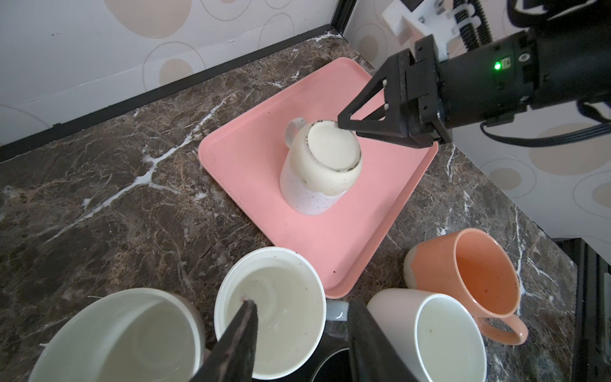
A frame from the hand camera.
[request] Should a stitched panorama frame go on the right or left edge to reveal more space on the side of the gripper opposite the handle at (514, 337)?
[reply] left
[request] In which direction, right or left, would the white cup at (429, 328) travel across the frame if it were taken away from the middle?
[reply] right
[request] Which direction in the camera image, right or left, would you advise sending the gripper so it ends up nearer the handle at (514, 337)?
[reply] right
